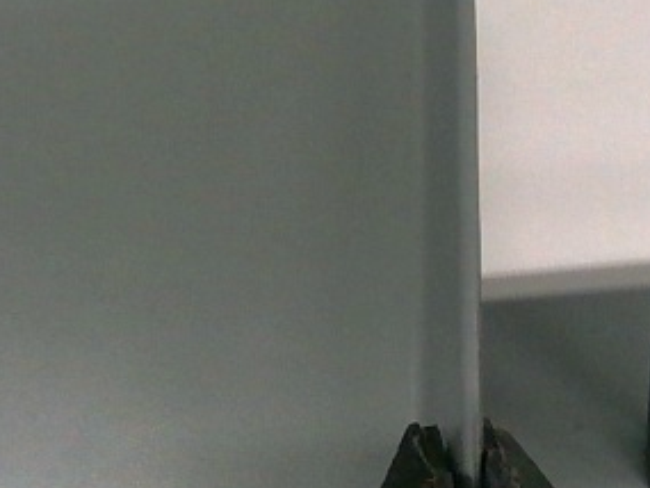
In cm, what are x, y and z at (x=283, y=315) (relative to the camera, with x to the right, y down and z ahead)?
(-0.6, 1.0, 12.2)

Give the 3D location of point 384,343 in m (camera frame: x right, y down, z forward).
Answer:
(0.008, 0.013, 0.116)

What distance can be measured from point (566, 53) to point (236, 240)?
0.633 feet

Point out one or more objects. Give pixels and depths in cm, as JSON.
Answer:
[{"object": "tray", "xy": [28, 185], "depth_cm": 14.3}]

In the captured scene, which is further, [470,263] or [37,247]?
[37,247]

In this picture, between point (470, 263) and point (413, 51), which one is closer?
point (470, 263)

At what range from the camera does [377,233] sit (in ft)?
0.41

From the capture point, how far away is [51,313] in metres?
0.13

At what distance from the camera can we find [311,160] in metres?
0.13

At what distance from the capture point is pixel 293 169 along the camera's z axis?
0.437 ft

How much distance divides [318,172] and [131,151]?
0.101 ft

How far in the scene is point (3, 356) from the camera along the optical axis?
0.13m

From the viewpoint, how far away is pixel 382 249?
123mm

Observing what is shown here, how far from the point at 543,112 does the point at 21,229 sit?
0.610ft

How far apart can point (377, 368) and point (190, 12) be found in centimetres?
7.2

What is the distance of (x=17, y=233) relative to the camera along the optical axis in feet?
0.46

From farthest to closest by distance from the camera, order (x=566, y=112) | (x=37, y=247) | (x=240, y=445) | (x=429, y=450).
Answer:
(x=566, y=112)
(x=37, y=247)
(x=240, y=445)
(x=429, y=450)

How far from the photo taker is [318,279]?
0.405ft
